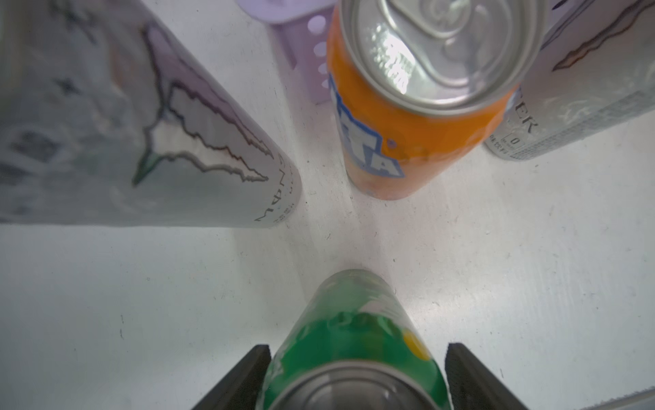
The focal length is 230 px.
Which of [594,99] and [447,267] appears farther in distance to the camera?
[447,267]

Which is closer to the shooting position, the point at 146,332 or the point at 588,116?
the point at 588,116

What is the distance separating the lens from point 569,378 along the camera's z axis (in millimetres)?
172

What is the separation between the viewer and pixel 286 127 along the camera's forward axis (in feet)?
0.58

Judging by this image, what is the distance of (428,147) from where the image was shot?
6.9 centimetres

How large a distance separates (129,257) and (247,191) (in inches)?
6.11

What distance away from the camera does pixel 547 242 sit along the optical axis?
6.84 inches

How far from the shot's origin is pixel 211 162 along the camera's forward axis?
0.07 m

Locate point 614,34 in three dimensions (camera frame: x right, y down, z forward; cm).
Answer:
(10.0, -6.6, 8.7)

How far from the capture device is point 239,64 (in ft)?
0.58

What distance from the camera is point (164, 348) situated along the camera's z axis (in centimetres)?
17.4

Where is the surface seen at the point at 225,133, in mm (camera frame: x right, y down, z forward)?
(-37, -24, 69)

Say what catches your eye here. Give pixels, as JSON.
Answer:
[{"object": "ninth can", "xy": [354, 337]}]

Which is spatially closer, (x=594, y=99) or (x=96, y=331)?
(x=594, y=99)

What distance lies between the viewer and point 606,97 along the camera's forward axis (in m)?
0.10

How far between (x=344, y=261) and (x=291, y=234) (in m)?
0.04

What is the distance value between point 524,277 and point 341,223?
142 millimetres

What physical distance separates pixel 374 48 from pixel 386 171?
0.04 m
